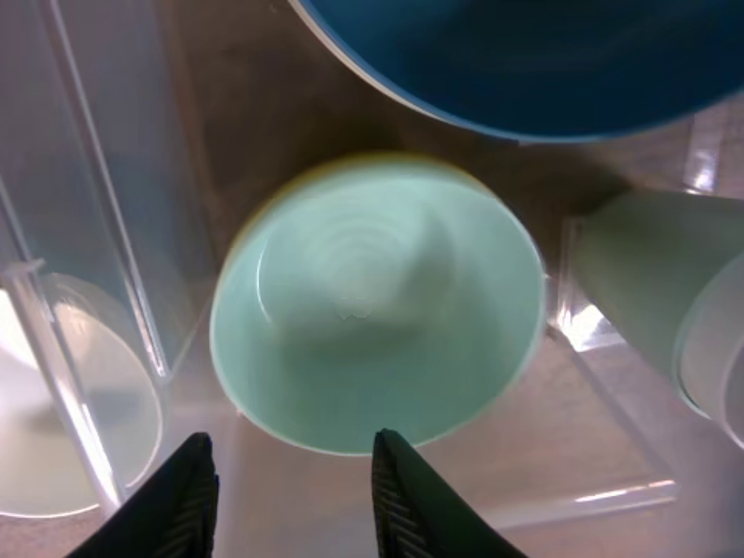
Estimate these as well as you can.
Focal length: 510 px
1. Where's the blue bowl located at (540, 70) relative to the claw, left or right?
right
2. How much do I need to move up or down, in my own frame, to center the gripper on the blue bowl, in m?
up by 0.061
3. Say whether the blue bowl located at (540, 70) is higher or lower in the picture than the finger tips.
higher
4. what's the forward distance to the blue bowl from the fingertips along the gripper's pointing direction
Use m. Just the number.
0.122
